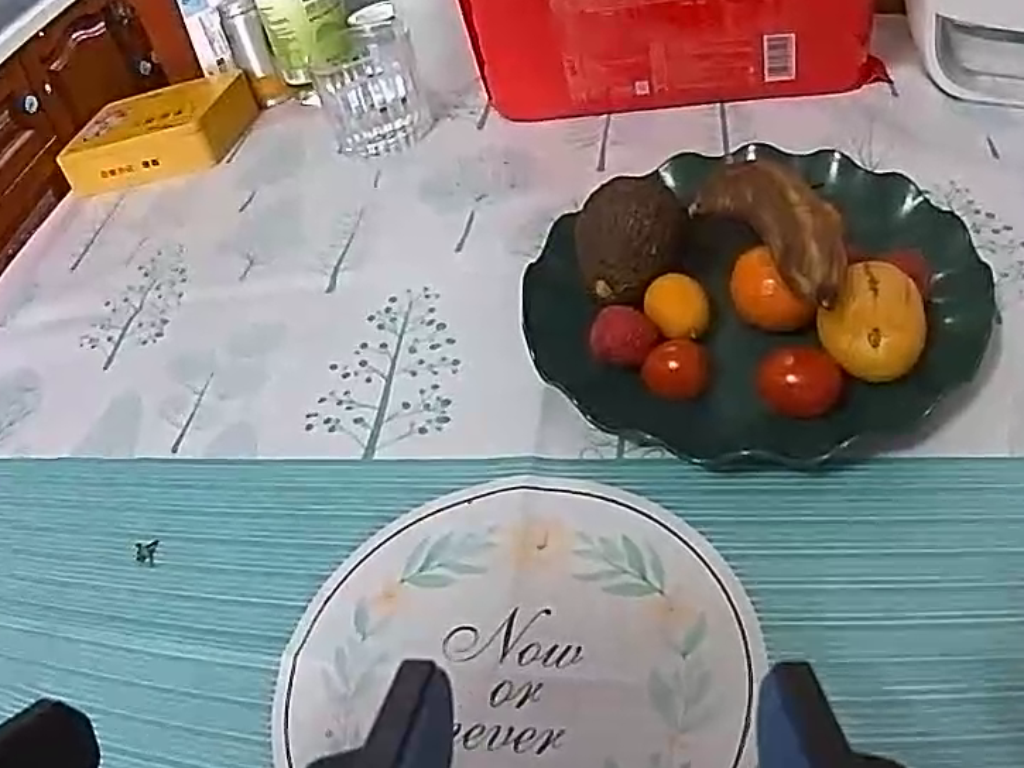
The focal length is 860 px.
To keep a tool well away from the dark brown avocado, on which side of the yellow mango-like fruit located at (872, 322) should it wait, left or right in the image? right
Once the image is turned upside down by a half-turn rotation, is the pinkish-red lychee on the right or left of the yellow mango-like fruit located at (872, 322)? right
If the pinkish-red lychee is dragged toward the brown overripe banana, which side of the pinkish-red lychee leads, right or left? right
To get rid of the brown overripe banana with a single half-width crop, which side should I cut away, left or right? right
